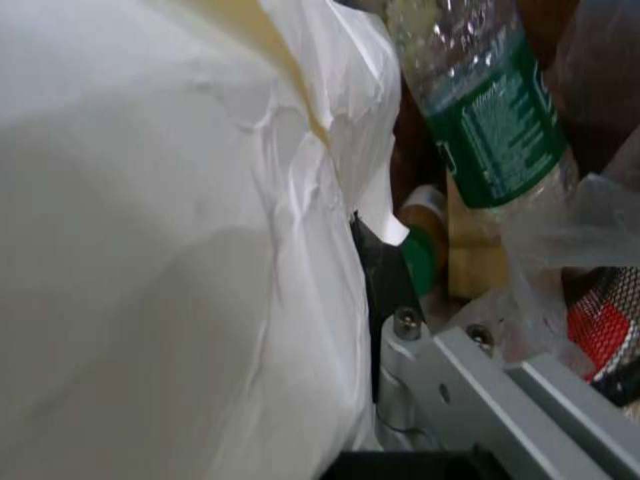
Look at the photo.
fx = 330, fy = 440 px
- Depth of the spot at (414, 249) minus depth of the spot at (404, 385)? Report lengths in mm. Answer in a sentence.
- The spot at (414, 249) sits 177 mm further back.
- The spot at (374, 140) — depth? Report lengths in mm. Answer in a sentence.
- The depth is 138 mm.
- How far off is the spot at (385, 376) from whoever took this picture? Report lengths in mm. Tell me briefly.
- About 93 mm.
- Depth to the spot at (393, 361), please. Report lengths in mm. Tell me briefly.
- Around 91 mm.
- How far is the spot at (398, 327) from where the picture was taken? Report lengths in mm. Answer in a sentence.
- The depth is 93 mm.
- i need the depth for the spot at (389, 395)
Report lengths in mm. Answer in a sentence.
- I'd say 94 mm.
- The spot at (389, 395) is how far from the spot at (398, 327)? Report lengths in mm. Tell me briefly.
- Straight line: 15 mm.
